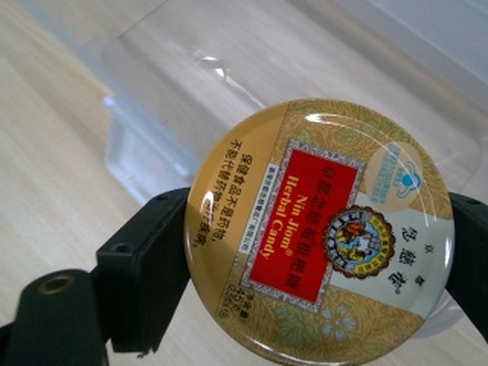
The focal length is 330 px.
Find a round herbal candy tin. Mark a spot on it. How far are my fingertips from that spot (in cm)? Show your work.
Where the fingertips would meet: pixel (304, 202), depth ≈ 11.2 cm
Round herbal candy tin: pixel (321, 224), depth ≈ 7.3 cm
Forward = object depth - fingertip depth = 7.3 - 11.2 = -3.9 cm
Right of the fingertips ≈ 0.0 cm
Down from the fingertips ≈ 0.3 cm
Distance = √(forward² + right² + down²) = √((-3.9)² + 0.0² + 0.3²) = 3.9 cm
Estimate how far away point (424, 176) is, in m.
0.073
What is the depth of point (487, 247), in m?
0.071
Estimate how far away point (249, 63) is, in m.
0.290
